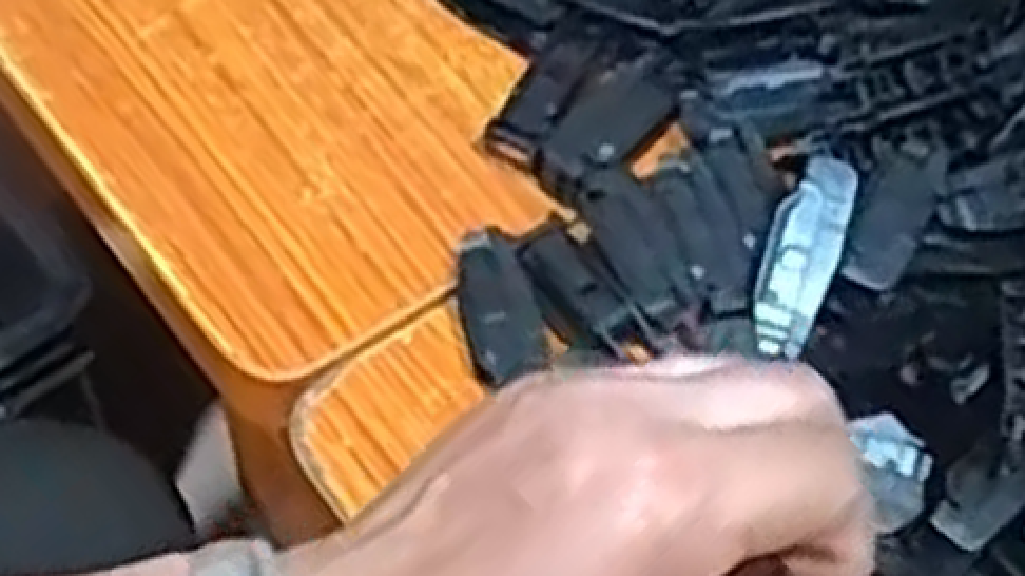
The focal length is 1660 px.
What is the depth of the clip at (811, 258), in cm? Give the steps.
Endpoints: (835, 156), (768, 358)
Real size ~ 5.2 cm
Apparent size = sqrt((835 - 768)**2 + (358 - 156)**2) = 213 px
Distance from the camera = focal length * real size / apparent size = 1660 * 5.2 / 213 = 40.5 cm
